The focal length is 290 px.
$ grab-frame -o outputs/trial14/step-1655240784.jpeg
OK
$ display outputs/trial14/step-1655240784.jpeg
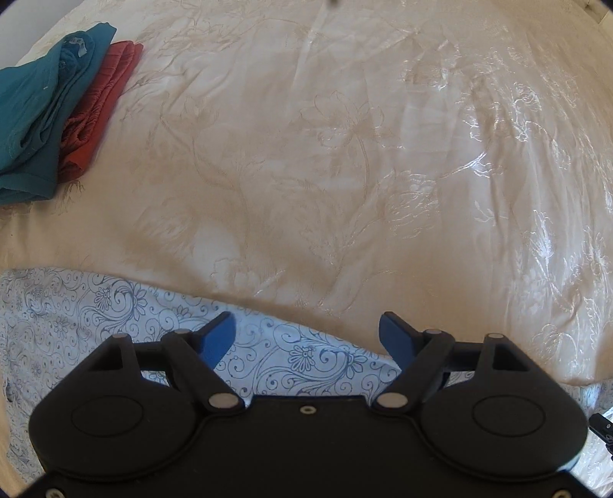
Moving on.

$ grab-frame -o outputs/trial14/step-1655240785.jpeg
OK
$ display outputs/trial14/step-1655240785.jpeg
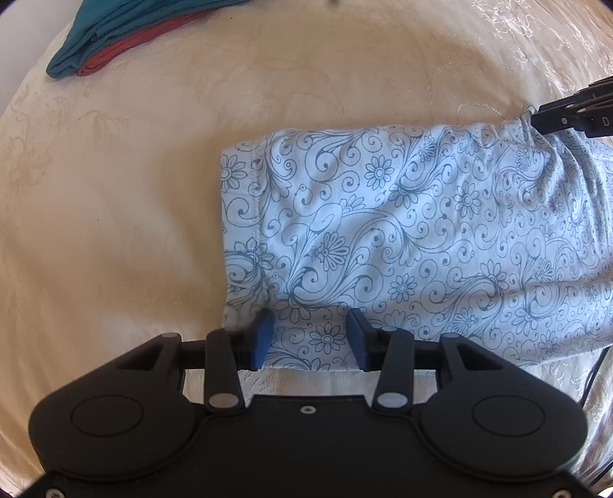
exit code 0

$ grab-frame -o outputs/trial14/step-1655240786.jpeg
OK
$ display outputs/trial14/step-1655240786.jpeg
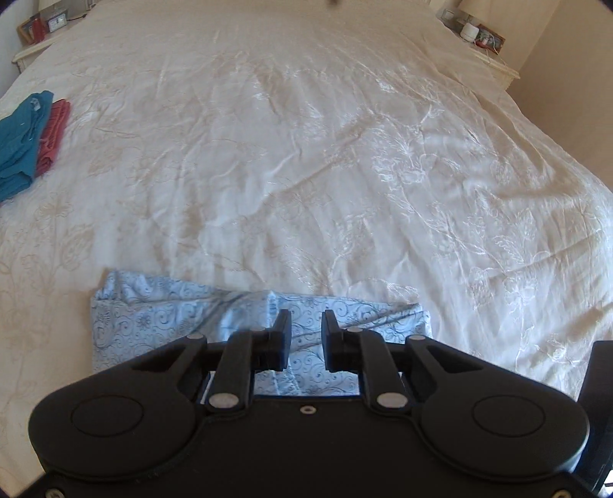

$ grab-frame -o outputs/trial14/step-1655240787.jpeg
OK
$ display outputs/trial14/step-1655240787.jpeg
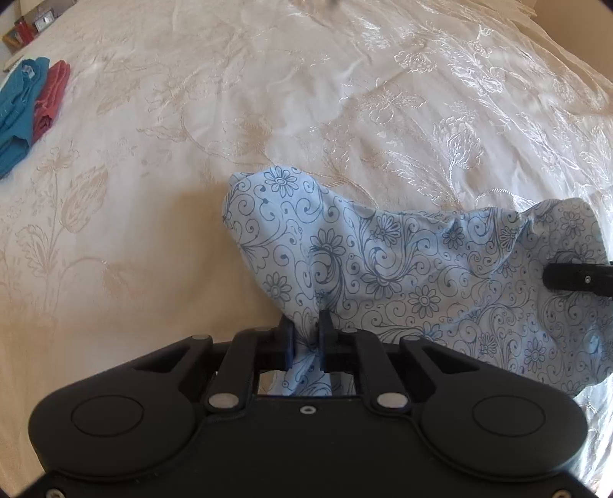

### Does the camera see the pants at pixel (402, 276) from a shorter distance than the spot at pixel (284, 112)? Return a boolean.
True

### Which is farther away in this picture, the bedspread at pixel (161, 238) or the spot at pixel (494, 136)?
The spot at pixel (494, 136)

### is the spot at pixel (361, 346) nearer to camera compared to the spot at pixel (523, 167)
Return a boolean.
True

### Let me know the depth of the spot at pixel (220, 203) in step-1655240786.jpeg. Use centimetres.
32 cm

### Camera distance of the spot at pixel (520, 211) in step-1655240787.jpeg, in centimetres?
20 cm

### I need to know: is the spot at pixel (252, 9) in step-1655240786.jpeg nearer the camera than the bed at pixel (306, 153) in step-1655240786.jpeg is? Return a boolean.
False

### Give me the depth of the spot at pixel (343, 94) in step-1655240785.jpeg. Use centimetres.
17 cm

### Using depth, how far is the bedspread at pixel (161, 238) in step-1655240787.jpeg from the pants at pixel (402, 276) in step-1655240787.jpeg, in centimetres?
16 cm

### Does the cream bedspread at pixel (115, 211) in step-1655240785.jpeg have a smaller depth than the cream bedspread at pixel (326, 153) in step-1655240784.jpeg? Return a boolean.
True

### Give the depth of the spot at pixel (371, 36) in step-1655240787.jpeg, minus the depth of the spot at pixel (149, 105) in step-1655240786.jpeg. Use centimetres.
-9 cm

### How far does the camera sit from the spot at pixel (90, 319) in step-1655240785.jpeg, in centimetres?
15 cm

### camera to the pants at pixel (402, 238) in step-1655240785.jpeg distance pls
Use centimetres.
14 cm

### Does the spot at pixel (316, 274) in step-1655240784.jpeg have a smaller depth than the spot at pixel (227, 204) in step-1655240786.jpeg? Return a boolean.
True

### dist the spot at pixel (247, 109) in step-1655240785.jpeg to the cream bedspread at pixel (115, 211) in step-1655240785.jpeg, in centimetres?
11 cm

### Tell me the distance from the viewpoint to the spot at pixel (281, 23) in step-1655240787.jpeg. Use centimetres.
29 cm

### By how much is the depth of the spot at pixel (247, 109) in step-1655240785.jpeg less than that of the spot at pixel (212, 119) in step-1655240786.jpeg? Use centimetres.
21 cm

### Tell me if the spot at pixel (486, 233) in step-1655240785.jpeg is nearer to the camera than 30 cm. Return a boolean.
True

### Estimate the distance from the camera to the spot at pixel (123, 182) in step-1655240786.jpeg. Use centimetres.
30 cm

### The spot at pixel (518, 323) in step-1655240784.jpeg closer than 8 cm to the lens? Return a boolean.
False

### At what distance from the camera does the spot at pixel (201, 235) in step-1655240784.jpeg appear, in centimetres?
19 cm

